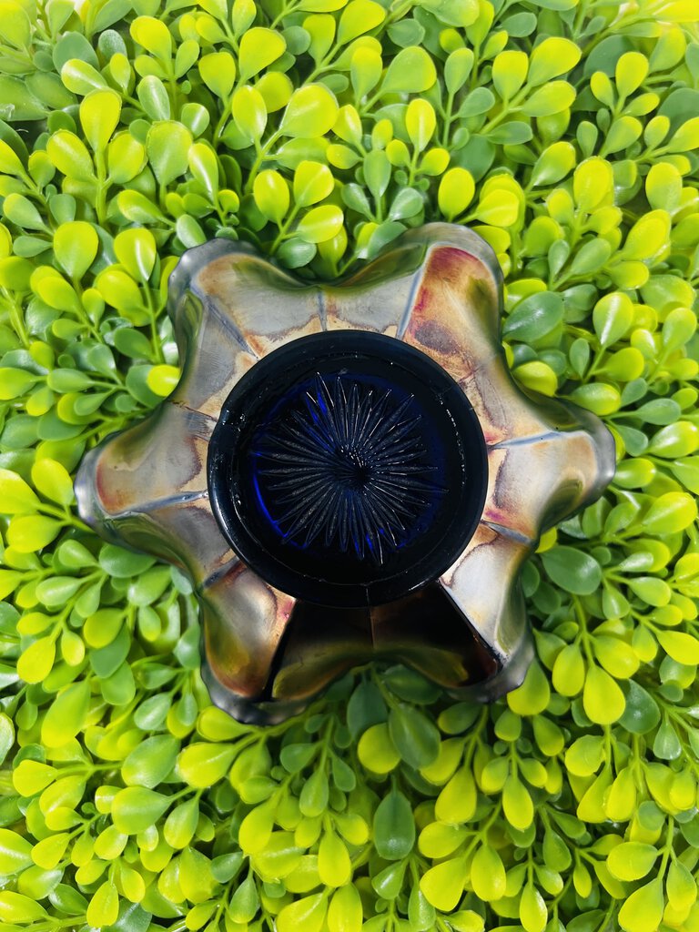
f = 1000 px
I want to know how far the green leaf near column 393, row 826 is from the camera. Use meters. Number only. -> 0.299
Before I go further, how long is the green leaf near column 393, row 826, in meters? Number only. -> 0.022
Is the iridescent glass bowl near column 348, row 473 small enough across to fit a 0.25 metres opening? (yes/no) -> yes
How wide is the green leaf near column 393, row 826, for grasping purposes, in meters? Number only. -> 0.012
